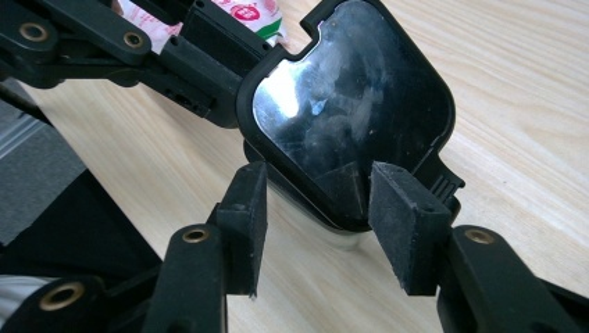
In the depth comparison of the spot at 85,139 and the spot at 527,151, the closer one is the spot at 527,151.
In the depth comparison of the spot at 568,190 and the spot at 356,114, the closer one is the spot at 356,114.
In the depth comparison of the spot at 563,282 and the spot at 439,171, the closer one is the spot at 439,171.
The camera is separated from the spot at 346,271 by 196 mm.
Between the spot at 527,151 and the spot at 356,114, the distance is 165 mm.
